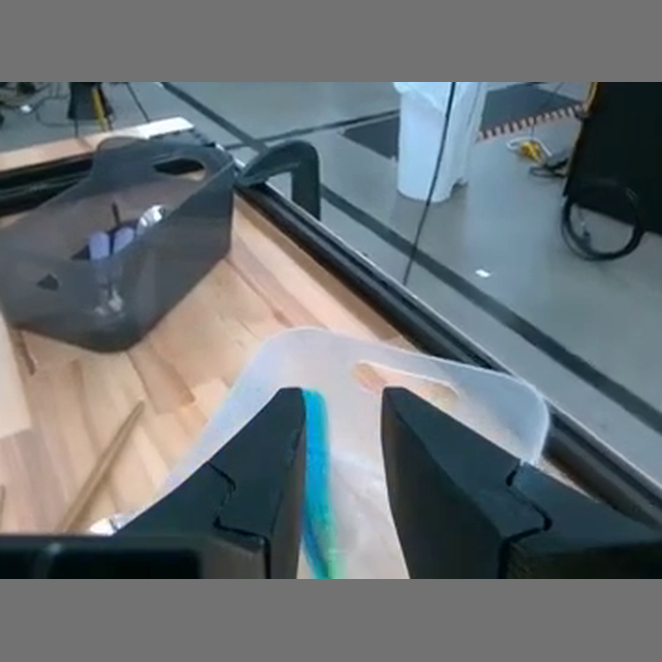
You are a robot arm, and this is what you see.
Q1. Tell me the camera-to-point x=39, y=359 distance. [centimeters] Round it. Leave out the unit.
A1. 42

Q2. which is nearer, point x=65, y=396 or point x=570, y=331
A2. point x=65, y=396

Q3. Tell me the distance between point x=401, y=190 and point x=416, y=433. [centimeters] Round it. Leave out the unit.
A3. 248

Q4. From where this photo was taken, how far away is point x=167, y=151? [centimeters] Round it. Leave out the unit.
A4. 57

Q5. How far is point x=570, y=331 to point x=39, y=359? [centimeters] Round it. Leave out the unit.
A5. 168

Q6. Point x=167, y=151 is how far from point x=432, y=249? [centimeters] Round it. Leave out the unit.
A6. 170

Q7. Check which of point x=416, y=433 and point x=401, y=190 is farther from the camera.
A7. point x=401, y=190

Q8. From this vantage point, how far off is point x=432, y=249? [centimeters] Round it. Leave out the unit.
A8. 218

